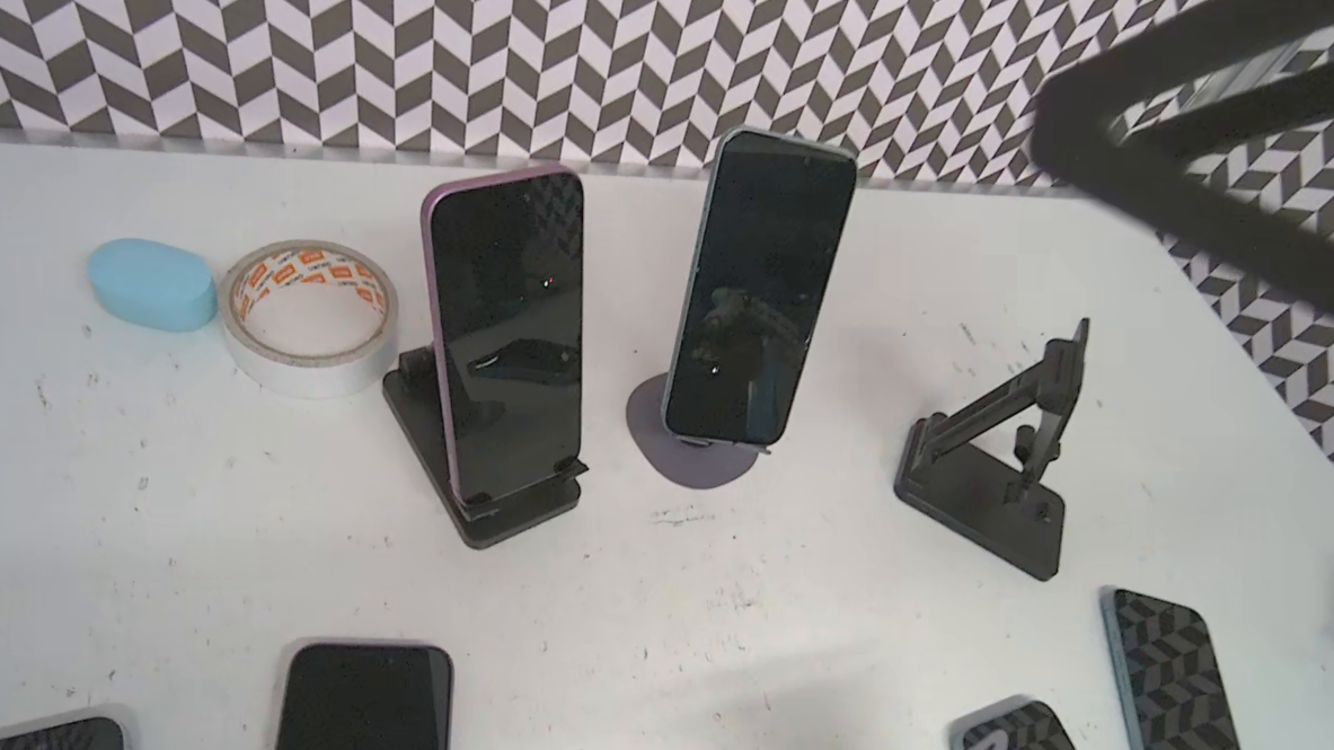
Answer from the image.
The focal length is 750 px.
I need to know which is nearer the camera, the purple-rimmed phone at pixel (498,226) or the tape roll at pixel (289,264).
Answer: the purple-rimmed phone
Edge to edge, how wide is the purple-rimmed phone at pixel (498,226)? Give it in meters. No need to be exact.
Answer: 0.07 m
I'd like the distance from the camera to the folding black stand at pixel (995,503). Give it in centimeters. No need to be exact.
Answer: 50 cm
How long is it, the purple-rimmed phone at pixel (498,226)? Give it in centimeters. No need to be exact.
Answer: 15 cm
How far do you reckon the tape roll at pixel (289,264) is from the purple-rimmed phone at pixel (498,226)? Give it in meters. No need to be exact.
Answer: 0.21 m
